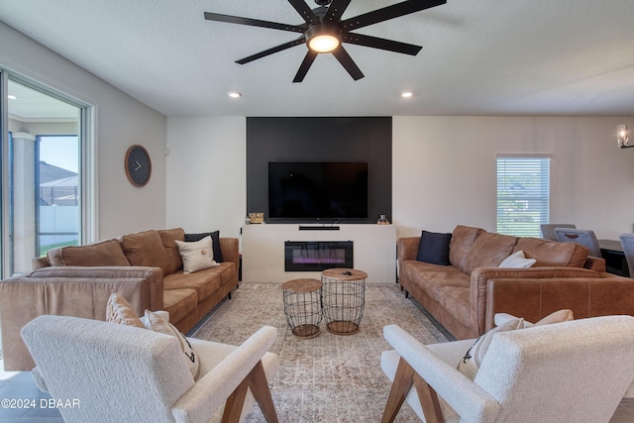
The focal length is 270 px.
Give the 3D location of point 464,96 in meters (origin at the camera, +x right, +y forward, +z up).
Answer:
(1.92, 3.56, 1.50)

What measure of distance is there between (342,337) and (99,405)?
76.9 inches

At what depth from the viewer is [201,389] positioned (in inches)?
34.0

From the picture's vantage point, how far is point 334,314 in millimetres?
3031

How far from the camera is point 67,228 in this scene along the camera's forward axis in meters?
2.91

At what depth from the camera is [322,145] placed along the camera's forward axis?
14.5 feet

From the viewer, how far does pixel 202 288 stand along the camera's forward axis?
257 cm

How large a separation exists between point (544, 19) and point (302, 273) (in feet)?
12.4

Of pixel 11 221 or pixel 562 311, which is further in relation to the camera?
pixel 11 221

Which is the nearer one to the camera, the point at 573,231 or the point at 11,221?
the point at 11,221

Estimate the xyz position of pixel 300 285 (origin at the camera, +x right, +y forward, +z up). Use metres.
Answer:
(-0.15, 2.50, -0.68)

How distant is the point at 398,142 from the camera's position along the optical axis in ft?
14.6

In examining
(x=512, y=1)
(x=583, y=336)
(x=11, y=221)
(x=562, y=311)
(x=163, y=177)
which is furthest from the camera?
(x=163, y=177)

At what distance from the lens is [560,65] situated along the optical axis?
9.01 feet

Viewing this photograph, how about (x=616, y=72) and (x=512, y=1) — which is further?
(x=616, y=72)

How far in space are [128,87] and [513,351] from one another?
4.28 m

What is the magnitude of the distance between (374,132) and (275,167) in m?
1.71

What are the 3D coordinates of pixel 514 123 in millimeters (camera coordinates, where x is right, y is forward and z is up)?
(3186, 4387, 1421)

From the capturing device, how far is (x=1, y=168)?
2.19m

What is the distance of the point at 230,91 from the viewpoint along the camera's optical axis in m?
3.40

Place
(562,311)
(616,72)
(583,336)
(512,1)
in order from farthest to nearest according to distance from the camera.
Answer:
(616,72)
(512,1)
(562,311)
(583,336)

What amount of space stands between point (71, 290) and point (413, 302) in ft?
10.7

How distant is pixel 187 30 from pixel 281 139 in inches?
90.4
